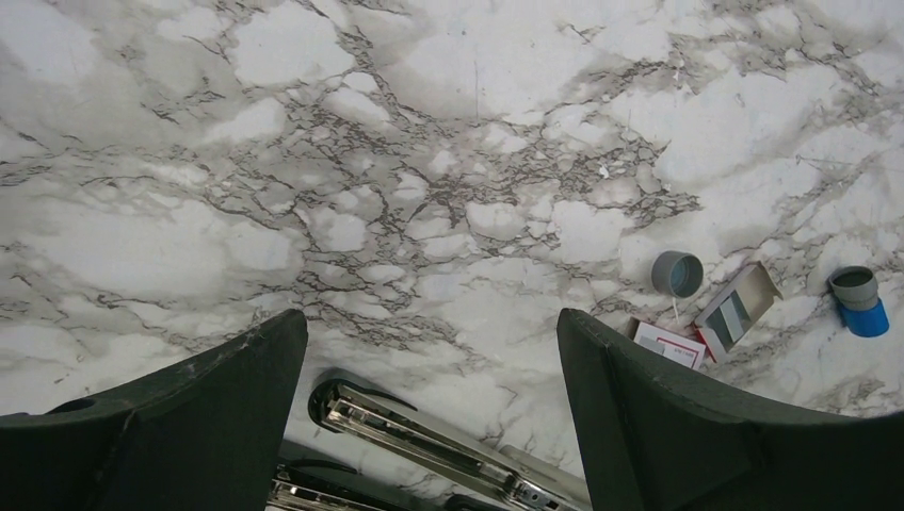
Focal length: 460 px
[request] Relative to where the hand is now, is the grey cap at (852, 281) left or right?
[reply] Right.
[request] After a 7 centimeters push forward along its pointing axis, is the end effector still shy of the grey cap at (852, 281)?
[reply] Yes.
